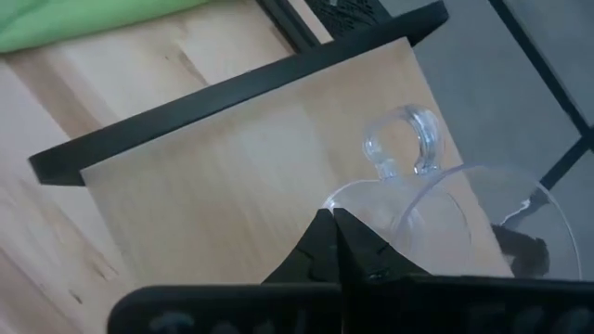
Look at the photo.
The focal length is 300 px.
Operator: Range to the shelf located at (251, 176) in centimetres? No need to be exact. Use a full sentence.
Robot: From where the picture was taken, the shelf located at (251, 176) is about 16cm away.
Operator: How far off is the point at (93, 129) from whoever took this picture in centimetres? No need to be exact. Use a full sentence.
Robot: The camera is separated from the point at (93, 129) by 28cm.
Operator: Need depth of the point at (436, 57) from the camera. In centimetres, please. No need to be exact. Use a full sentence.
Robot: From the lens, the point at (436, 57) is about 137cm away.
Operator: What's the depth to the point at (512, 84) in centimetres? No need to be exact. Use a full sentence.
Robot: Along the camera's viewing axis, the point at (512, 84) is 145cm out.
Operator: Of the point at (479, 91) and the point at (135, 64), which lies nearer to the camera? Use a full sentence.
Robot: Of the point at (479, 91) and the point at (135, 64), the lower depth value goes to the point at (135, 64).
